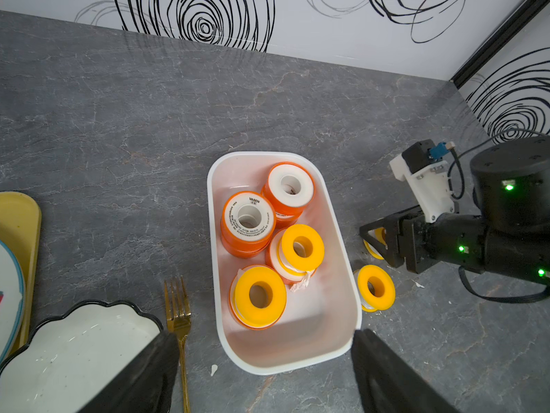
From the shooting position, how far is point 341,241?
0.299 m

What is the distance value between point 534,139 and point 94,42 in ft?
2.098

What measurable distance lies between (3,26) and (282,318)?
64.2cm

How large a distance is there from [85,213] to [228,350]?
0.247 meters

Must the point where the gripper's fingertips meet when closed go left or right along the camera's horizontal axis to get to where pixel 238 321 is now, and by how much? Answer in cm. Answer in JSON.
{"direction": "left", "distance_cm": 3.8}

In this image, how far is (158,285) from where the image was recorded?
27.7cm

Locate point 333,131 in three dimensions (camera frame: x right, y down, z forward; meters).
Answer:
(0.121, -0.146, 0.487)

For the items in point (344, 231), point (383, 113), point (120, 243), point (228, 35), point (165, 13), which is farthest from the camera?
point (383, 113)

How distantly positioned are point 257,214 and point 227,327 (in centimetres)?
13.5

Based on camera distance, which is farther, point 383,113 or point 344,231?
point 383,113

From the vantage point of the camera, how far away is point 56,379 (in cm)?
21.0

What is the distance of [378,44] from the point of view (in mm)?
612

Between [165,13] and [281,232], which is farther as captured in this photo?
[165,13]

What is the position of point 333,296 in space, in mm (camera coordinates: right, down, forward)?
(76, 111, 305)

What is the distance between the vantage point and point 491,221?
0.227m

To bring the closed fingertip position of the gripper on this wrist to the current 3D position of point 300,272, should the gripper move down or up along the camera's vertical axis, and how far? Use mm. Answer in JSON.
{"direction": "down", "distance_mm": 25}

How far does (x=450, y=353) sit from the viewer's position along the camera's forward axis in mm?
346

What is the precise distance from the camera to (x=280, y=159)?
0.340 m

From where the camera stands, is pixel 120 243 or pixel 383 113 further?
pixel 383 113

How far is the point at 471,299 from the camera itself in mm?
398

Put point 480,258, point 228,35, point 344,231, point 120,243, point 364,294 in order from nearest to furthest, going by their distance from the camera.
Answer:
point 480,258, point 120,243, point 364,294, point 344,231, point 228,35

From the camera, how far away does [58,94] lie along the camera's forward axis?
13.80 inches

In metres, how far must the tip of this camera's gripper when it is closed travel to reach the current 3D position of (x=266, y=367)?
0.154

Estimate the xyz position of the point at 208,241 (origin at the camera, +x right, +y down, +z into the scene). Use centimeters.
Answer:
(-9.4, 4.6, 31.8)

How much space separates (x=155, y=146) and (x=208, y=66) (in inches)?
8.63

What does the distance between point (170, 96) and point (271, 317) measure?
385 mm

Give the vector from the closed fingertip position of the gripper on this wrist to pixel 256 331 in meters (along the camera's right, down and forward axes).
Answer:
(-0.019, 0.094, 0.191)
